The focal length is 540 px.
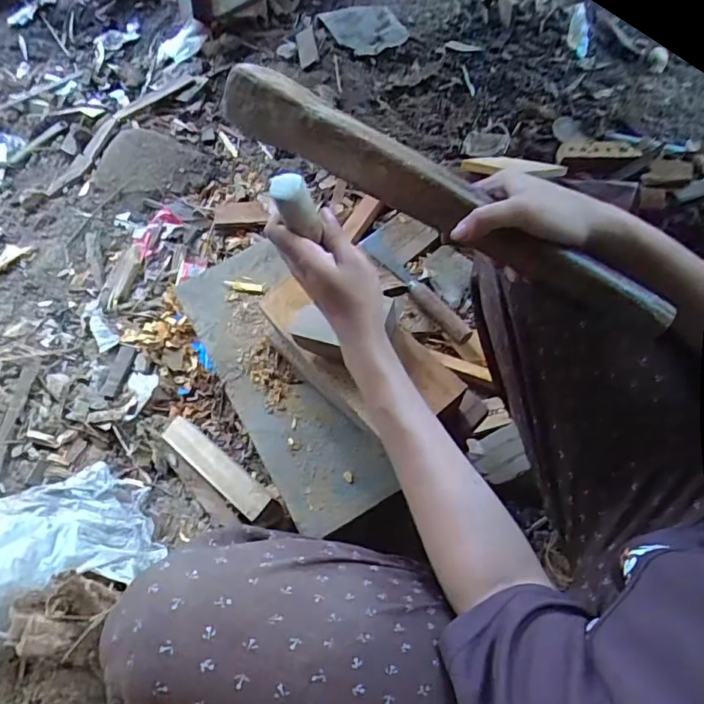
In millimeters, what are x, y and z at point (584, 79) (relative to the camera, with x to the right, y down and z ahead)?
(569, -668, 1311)

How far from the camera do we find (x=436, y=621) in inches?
14.19

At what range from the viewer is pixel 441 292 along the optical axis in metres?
0.94

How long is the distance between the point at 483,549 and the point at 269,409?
1.332 ft

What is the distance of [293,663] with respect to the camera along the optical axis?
29.0cm

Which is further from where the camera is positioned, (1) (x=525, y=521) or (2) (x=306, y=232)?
(1) (x=525, y=521)

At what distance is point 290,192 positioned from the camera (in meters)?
0.41

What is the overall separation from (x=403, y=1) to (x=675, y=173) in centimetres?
100.3

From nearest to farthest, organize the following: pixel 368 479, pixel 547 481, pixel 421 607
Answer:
pixel 421 607 < pixel 547 481 < pixel 368 479

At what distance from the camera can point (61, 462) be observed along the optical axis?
0.84 meters

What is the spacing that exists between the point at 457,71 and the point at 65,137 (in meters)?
0.97

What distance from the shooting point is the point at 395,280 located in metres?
0.94

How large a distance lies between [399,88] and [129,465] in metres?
1.10

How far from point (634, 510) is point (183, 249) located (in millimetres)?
877

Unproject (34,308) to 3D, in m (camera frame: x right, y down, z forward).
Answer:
(-0.602, -0.083, 1.014)

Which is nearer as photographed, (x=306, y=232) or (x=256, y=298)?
(x=306, y=232)

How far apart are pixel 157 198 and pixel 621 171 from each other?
94.6cm

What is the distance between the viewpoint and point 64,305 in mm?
1008

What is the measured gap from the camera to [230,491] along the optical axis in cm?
76.1

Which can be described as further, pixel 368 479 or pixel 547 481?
pixel 368 479

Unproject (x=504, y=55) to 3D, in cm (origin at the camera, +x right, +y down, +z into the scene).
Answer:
(40.2, -78.1, 141.2)

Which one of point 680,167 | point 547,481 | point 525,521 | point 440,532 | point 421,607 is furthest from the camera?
point 680,167

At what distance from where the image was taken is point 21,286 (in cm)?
103.8
